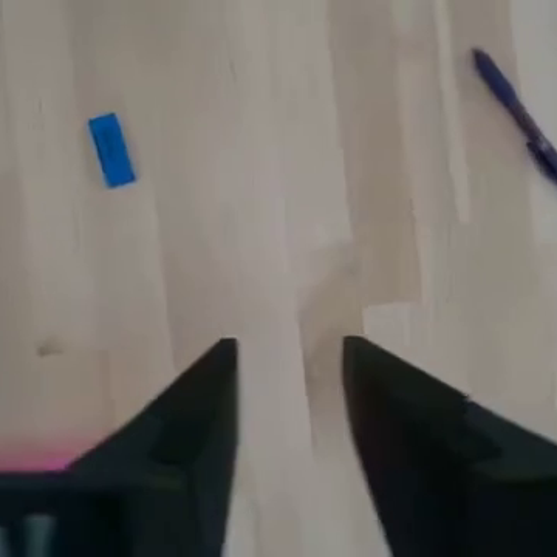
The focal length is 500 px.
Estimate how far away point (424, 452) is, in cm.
7.0
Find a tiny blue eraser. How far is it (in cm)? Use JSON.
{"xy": [105, 124], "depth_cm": 35.6}
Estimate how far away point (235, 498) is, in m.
0.362
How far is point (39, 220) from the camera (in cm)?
35.4
